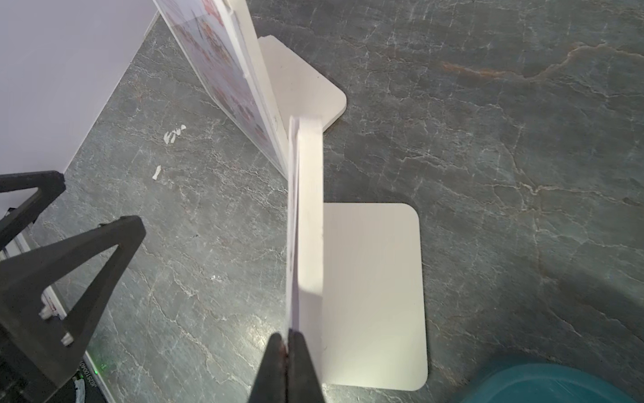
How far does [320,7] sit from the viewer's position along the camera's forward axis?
34.8 centimetres

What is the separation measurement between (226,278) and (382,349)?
0.173m

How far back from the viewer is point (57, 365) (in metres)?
0.120

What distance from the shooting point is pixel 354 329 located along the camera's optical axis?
294 mm

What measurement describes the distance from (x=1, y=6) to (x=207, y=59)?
0.319 meters

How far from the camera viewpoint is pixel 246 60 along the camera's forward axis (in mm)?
163

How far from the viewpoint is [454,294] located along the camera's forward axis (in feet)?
0.925

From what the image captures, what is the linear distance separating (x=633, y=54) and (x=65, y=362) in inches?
16.95

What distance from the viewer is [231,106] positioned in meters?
0.293

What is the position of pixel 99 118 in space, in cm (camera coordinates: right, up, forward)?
(-35.1, 12.2, 42.5)

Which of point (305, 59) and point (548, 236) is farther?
point (305, 59)

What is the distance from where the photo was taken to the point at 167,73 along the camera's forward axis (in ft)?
1.307

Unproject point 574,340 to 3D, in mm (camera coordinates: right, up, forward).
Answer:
(186, -96, 260)

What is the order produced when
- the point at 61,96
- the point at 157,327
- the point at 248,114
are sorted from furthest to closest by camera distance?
the point at 61,96 → the point at 157,327 → the point at 248,114

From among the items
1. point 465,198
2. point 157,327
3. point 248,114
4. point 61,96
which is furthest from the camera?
point 61,96

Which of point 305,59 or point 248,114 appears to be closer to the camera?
point 248,114

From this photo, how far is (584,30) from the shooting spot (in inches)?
11.10

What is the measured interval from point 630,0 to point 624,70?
0.059 m

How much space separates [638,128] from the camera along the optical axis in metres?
0.266

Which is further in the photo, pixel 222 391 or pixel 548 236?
pixel 222 391

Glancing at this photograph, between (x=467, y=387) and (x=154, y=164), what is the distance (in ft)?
1.344

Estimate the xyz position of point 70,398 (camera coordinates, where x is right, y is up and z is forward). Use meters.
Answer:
(-0.311, -0.227, 0.347)

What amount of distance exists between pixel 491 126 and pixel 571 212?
3.41 inches
